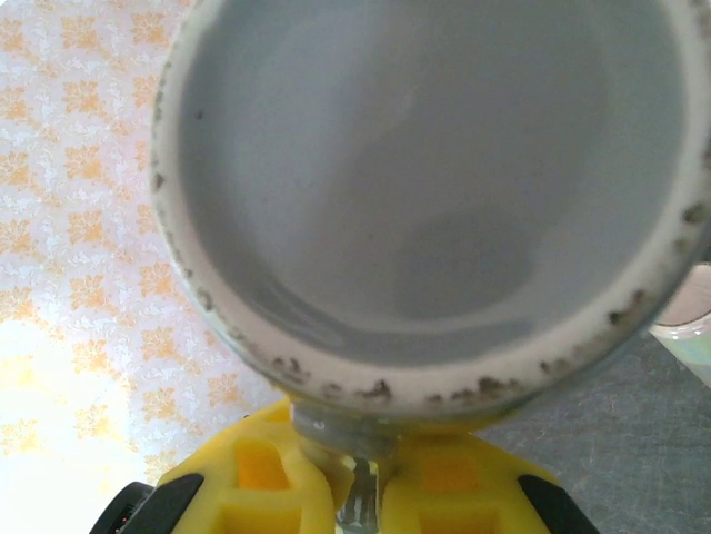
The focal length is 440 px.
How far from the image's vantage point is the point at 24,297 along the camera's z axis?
2.009ft

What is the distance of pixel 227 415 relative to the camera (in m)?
0.671

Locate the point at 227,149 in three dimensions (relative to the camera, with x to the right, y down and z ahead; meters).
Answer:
(-0.023, -0.019, 0.074)

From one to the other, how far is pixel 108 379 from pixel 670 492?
2.302ft

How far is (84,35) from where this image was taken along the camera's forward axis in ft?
2.065

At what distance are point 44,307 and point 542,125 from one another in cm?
73.6

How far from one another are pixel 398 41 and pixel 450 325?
0.045 m

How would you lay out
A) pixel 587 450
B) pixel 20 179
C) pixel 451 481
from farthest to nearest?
pixel 20 179, pixel 587 450, pixel 451 481

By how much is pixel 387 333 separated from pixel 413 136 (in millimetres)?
32

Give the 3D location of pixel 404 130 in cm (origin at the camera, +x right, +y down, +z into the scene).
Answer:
(0.7, -2.2, 7.1)

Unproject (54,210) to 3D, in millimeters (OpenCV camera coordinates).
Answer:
(-440, -76, 621)

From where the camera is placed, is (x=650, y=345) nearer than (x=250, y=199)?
No

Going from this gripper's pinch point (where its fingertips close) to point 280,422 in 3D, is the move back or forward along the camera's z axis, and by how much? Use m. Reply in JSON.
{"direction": "back", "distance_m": 0.018}

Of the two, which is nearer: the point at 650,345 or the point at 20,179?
the point at 650,345

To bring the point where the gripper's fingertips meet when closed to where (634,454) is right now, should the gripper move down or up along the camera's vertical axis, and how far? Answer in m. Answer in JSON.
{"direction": "down", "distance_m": 0.165}

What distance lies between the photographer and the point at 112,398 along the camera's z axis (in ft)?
2.086

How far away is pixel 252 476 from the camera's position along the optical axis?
65mm

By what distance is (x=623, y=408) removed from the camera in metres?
0.495

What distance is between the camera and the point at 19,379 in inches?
24.04

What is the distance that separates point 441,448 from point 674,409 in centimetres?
50.5

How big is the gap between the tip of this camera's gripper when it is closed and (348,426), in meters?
0.032

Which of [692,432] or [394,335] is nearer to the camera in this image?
[394,335]

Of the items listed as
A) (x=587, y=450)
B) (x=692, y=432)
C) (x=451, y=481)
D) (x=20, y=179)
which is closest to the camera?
(x=451, y=481)

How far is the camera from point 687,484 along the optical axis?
0.395 metres

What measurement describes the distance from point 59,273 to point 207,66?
68.9 cm

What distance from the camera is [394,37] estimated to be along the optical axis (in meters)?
0.069

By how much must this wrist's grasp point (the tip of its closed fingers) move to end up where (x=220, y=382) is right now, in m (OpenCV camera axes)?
(-0.216, 0.148, 0.577)
